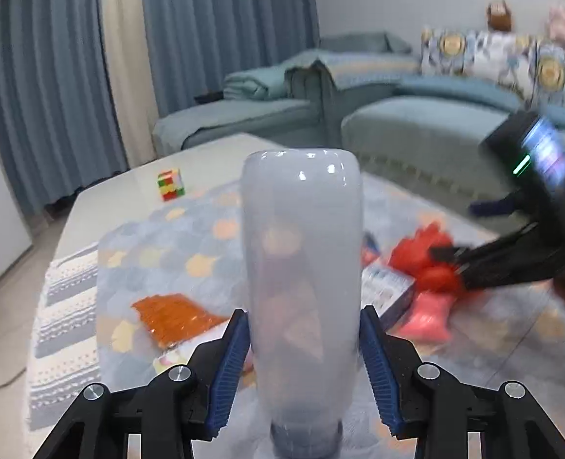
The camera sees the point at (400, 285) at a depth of 0.28 m.
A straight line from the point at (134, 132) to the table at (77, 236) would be 1.60 m long.
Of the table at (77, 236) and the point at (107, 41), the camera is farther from the point at (107, 41).
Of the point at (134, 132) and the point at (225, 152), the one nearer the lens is the point at (225, 152).
